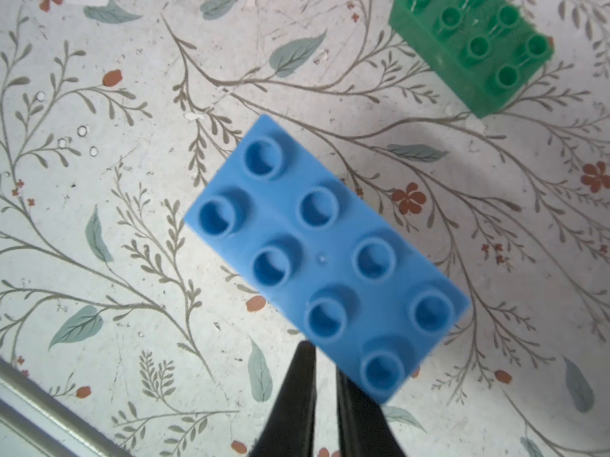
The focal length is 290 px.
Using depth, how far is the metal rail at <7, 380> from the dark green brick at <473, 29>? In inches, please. about 11.3 inches
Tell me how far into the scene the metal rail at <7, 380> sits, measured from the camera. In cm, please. about 15.6 centimeters
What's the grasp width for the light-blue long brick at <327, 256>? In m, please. about 0.031 meters
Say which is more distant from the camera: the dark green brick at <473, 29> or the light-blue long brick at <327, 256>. the dark green brick
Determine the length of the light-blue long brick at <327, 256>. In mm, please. about 62 millimeters
